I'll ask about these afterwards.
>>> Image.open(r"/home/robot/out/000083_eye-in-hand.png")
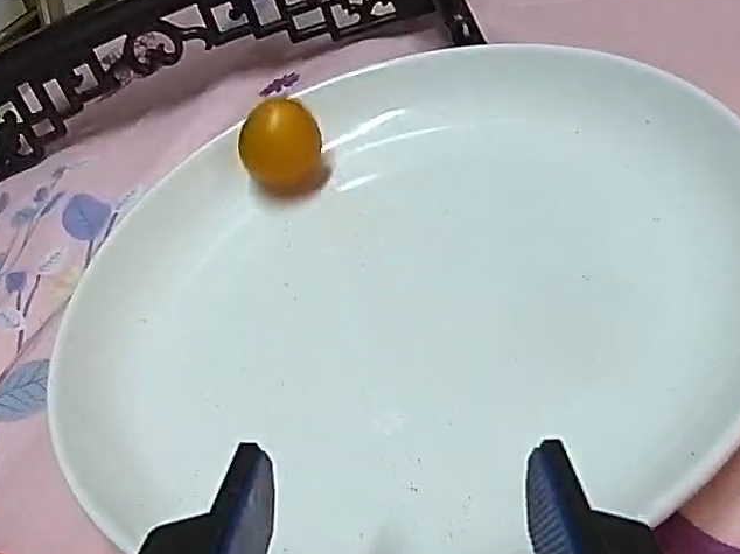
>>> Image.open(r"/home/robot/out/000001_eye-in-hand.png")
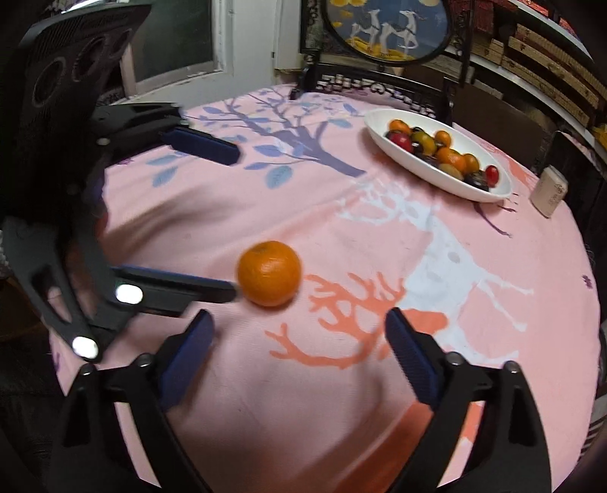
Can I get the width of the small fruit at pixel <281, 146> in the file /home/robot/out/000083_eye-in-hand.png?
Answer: 0.038 m
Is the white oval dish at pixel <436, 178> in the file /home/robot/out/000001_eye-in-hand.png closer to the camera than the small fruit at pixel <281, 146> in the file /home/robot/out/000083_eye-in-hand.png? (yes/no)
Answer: yes
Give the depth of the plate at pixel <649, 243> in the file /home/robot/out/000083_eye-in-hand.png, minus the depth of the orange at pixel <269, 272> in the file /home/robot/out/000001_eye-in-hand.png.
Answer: 0.110 m
